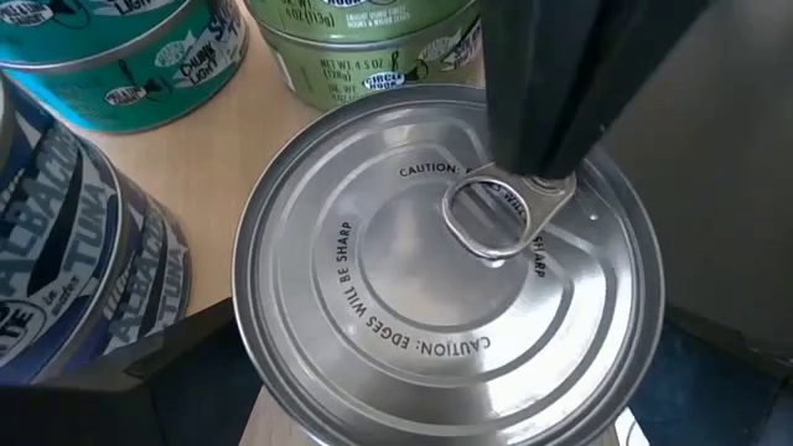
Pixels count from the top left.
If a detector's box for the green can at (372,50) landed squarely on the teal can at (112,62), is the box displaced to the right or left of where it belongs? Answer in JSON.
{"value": "left"}

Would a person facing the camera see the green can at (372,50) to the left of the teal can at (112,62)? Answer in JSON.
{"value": "yes"}

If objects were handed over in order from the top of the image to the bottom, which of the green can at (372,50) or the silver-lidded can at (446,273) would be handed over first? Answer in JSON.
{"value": "the green can"}

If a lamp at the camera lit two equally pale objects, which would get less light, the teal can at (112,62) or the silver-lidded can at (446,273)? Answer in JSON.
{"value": "the teal can"}

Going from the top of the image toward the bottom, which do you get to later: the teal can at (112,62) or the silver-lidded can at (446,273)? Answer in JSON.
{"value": "the silver-lidded can"}

